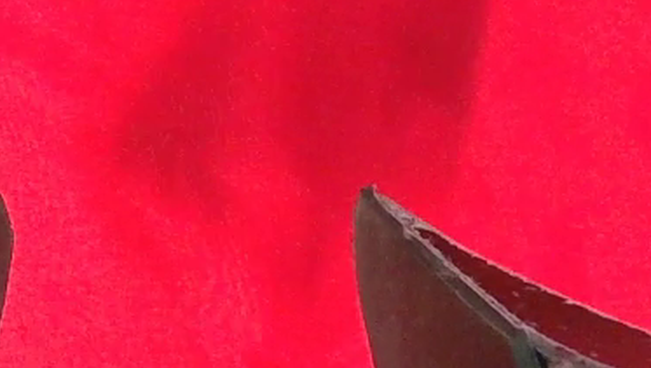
In this image, the depth of point (x=219, y=65) is roughly 16.4 cm.
In this image, the depth of point (x=67, y=163) is roughly 16.8 cm.
In this image, the depth of point (x=246, y=53) is roughly 16.3 cm.
In this image, the depth of point (x=335, y=89) is roughly 16.8 cm.
In this image, the depth of point (x=49, y=35) is roughly 15.8 cm.
In this image, the depth of point (x=566, y=109) is roughly 17.4 cm.
The direct distance between point (x=49, y=35) and point (x=246, y=53) works out to 4.4 cm.
